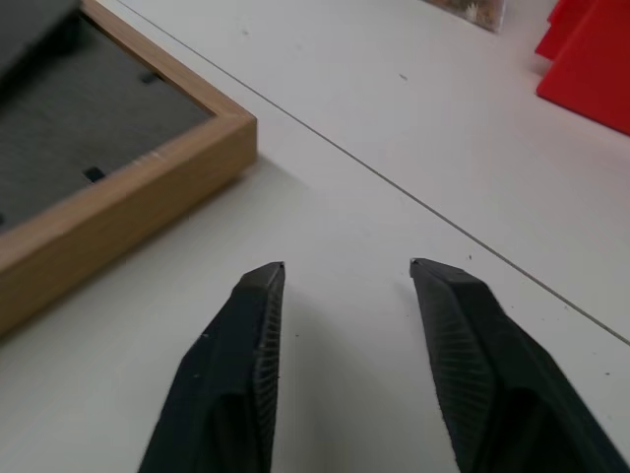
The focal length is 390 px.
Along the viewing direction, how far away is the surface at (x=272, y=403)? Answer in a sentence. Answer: From the lens, the surface at (x=272, y=403) is about 77 millimetres away.
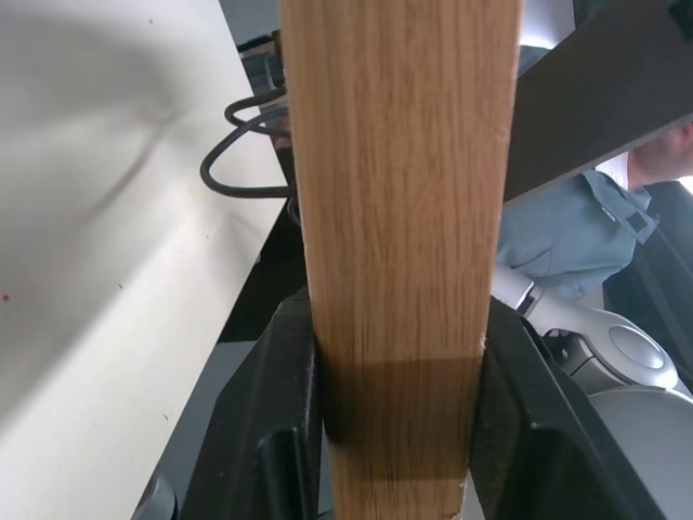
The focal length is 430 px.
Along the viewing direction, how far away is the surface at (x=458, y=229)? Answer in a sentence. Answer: From the lens, the surface at (x=458, y=229) is about 60 millimetres away.
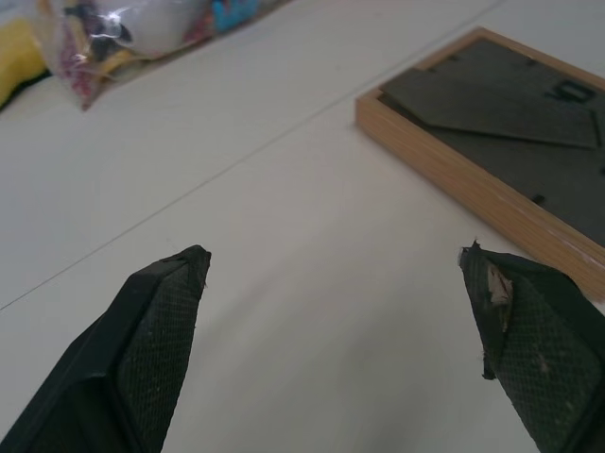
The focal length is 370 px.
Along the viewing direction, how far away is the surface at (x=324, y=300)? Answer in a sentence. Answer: From the lens, the surface at (x=324, y=300) is about 183 millimetres away.
